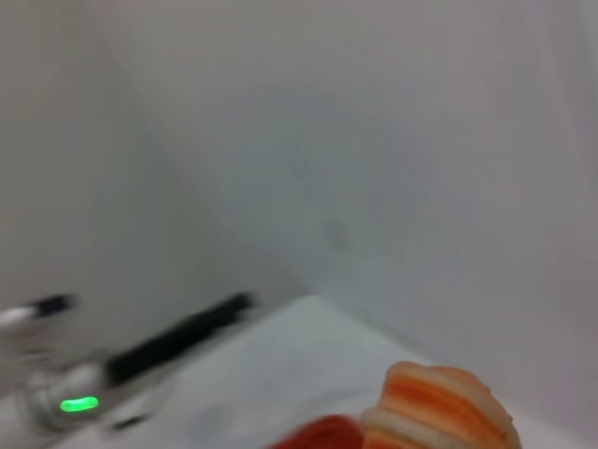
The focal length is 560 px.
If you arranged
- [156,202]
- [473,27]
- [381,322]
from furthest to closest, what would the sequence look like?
[156,202] > [381,322] > [473,27]

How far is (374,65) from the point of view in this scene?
47.3 centimetres

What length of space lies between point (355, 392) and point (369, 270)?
0.140 metres

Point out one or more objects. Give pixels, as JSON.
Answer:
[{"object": "long bread", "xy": [439, 413]}, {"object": "orange basket", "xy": [322, 436]}]

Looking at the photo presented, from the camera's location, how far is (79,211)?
0.935m

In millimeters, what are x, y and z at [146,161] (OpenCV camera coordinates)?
(-275, -111, 981)

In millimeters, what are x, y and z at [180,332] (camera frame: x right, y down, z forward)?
(-116, 99, 527)

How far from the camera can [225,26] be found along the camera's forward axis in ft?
2.217

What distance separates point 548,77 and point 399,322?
393 millimetres

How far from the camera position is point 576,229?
1.234 ft

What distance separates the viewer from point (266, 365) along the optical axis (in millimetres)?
764

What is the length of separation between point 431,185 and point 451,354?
21.4 cm

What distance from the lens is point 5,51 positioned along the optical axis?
2.769 ft

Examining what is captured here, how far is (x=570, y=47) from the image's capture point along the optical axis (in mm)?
316

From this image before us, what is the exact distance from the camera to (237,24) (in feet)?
2.125

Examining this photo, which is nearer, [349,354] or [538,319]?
[538,319]

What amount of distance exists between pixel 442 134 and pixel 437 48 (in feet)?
0.226

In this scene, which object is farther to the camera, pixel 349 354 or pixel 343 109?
pixel 349 354
